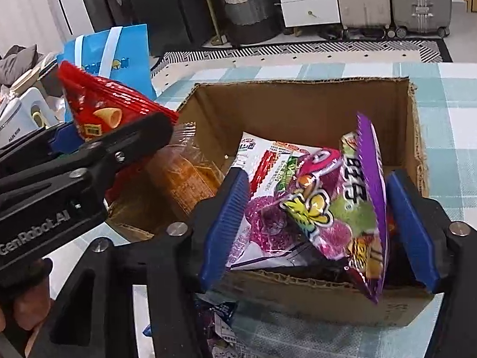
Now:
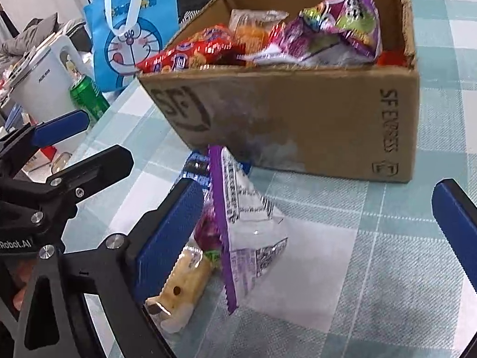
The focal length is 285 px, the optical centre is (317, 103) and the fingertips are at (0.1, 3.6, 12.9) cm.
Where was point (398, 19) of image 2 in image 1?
[401, 148]
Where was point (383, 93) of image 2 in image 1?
[392, 305]
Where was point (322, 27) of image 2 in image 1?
[314, 240]
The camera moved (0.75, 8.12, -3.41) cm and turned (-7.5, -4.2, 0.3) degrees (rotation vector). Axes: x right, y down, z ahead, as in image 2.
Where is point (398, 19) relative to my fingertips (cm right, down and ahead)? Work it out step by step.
In image 1: (401, 148)
Lens distortion: too large to triangulate
Depth by eye: about 27.3 cm
Right of the camera: about 8.2 cm
Down from the camera: about -8.6 cm
Offset = (right, down, depth) - fingertips = (8.2, -8.6, 27.3) - (0.1, 3.6, 12.9) = (8.1, -12.2, 14.4) cm
Would closing now pinch that exact spot? no
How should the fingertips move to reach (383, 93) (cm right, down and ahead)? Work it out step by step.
In image 1: (392, 305)
Lens distortion: too large to triangulate
Depth by eye: about 14.3 cm
Right of the camera = (x - centre x) * depth / focal length = (383 - 317) * 14.3 / 285 = 3.3 cm
Down from the camera = (y - centre y) * depth / focal length = (93 - 103) * 14.3 / 285 = -0.5 cm
Offset = (right, down, depth) - fingertips = (3.3, -0.5, 14.3) - (0.1, 3.6, 12.9) = (3.2, -4.1, 1.4) cm
Would closing now pinch that exact spot? no
